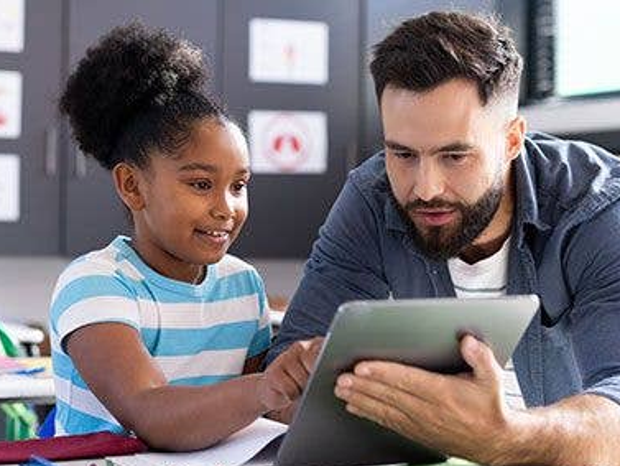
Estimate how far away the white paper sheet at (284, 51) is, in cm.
603.9
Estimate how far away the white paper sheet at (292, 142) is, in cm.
608.2
